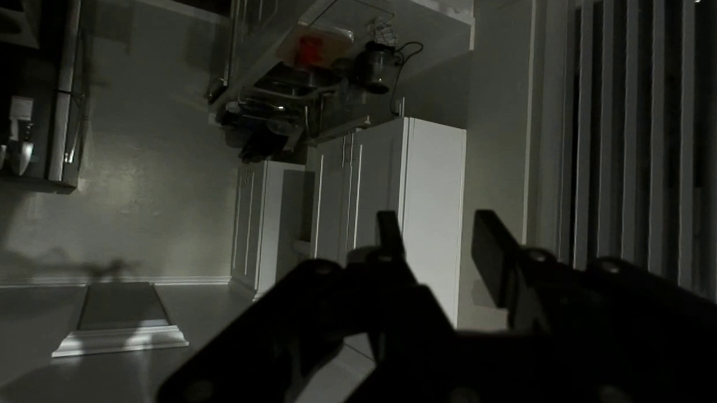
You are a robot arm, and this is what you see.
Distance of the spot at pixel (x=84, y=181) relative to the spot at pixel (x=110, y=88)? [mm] Roughly 706mm
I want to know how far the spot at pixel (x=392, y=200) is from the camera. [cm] Roughly 187.9cm
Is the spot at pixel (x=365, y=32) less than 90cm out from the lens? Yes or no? No
